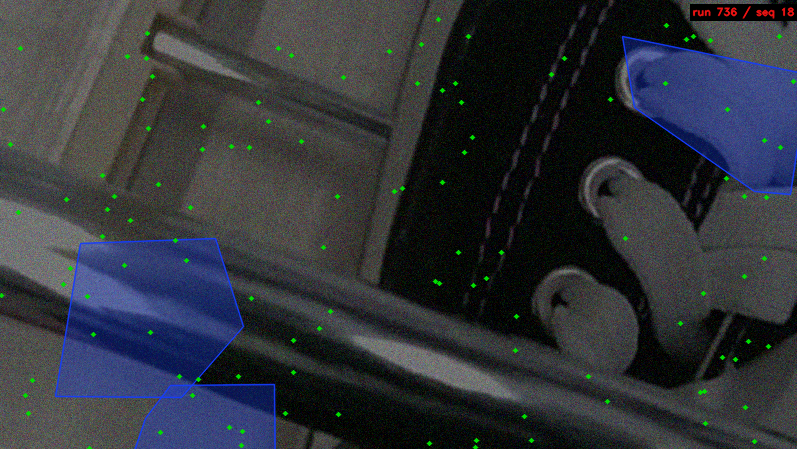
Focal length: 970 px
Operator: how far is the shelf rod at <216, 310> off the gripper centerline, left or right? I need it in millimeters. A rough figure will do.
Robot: 22 mm to the left
